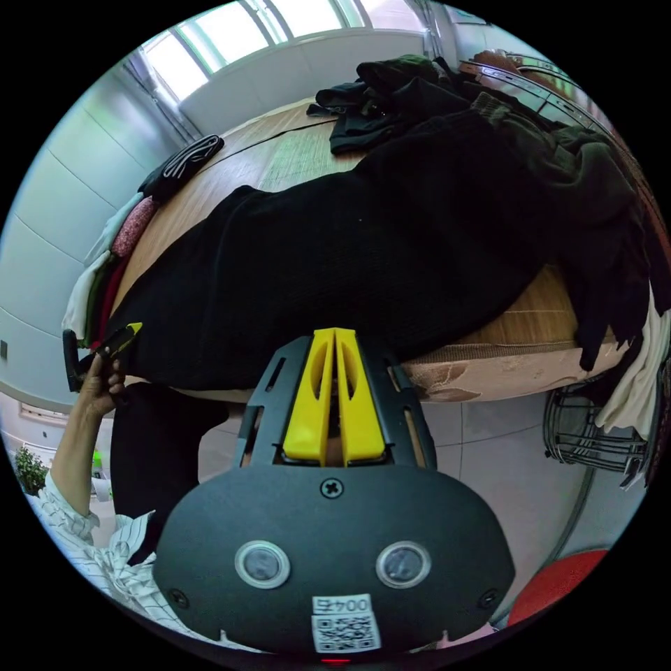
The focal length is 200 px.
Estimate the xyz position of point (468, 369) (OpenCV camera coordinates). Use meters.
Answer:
(0.236, 0.051, 0.300)

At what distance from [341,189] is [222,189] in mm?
674

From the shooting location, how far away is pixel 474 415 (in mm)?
1060

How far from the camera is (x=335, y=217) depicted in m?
0.35

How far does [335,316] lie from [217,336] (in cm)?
24.8

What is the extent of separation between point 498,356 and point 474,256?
0.569 ft

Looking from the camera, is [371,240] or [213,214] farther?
[213,214]

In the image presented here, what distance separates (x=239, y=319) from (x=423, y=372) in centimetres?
35.1

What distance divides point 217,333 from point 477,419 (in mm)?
1477

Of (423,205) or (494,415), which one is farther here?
(494,415)

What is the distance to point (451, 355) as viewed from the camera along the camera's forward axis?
0.29 meters

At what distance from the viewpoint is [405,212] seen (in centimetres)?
31.9

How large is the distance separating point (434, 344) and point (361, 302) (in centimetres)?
13.0

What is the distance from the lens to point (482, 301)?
250 millimetres

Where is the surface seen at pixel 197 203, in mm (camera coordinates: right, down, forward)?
(-689, -679, 674)

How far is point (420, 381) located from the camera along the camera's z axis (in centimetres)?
33.5

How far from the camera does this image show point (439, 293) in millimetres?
271

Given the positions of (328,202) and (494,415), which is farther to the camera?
(494,415)

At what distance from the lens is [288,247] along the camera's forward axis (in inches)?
13.93

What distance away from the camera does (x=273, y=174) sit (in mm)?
553

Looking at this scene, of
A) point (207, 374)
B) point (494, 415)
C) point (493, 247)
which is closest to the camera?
point (493, 247)

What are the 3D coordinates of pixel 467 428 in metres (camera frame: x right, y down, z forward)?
(0.866, 0.583, 1.045)

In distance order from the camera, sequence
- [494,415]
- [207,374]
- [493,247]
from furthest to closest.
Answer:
[494,415] > [207,374] > [493,247]
